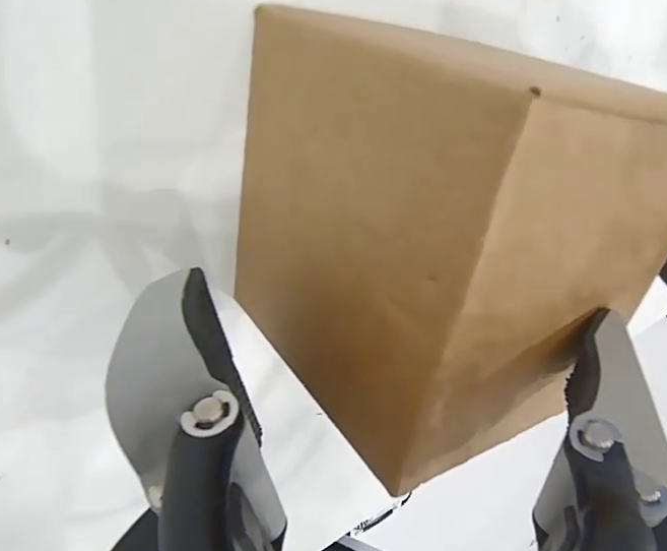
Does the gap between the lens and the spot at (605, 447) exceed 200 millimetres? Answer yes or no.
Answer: no
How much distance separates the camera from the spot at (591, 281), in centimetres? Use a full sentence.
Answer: The distance between the lens and the spot at (591, 281) is 10.5 centimetres.
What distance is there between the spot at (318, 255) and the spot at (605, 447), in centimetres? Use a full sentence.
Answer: The actual distance between the spot at (318, 255) and the spot at (605, 447) is close to 7.0 centimetres.
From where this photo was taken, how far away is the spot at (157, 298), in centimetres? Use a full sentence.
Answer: The depth of the spot at (157, 298) is 10.9 centimetres.
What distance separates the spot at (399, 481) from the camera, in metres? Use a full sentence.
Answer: The estimated depth of the spot at (399, 481) from the camera is 0.101 metres.
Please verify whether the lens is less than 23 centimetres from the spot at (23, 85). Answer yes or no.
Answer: yes
